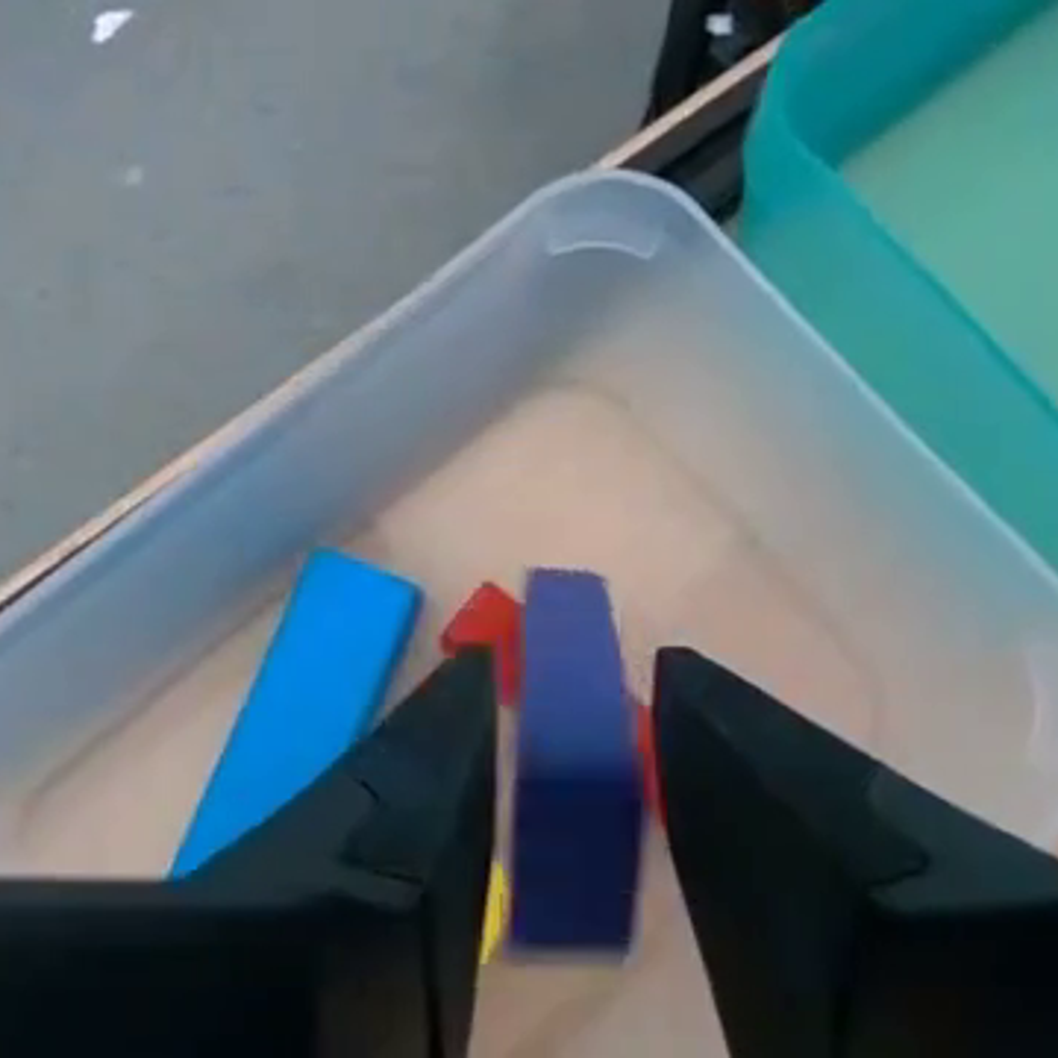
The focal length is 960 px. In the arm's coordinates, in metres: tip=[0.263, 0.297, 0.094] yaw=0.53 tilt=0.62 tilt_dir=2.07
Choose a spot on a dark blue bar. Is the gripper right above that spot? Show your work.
Dark blue bar: pixel (565, 747)
Where the gripper would land: (574, 704)
Gap right in the image ≈ -0.004 m
Gap up in the image ≈ -0.006 m
Image right, in the arm's axes = (cos(yaw), sin(yaw)) = (cos(0.53), sin(0.53)) = (0.863, 0.506)
Image up, in the arm's axes = (-sin(yaw), cos(yaw)) = (-0.506, 0.863)
Move = gap right * image right + gap up * image up = -0.004 * (0.863, 0.506) + (-0.006) * (-0.506, 0.863) = (0.000, -0.007) m
New position = tip + move = (0.263, 0.297) + (0.000, -0.007) = (0.263, 0.290) m
Distance to move = sqrt(0.000^2 + (-0.007)^2) = 0.007 m
Lined up (within 0.02 m)? 0.007 < 0.02, so yes
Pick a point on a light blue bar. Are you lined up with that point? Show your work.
Light blue bar: pixel (298, 706)
Where the gripper would land: (574, 704)
Gap right in the image ≈ -0.046 m
Gap up in the image ≈ 0.008 m
Image right, in the arm's axes = (cos(yaw), sin(yaw)) = (cos(0.53), sin(0.53)) = (0.863, 0.506)
Image up, in the arm's axes = (-sin(yaw), cos(yaw)) = (-0.506, 0.863)
Move = gap right * image right + gap up * image up = -0.046 * (0.863, 0.506) + 0.008 * (-0.506, 0.863) = (-0.044, -0.016) m
New position = tip + move = (0.263, 0.297) + (-0.044, -0.016) = (0.219, 0.281) m
Distance to move = sqrt((-0.044)^2 + (-0.016)^2) = 0.047 m
Lined up (within 0.02 m)? 0.047 >= 0.02, so no
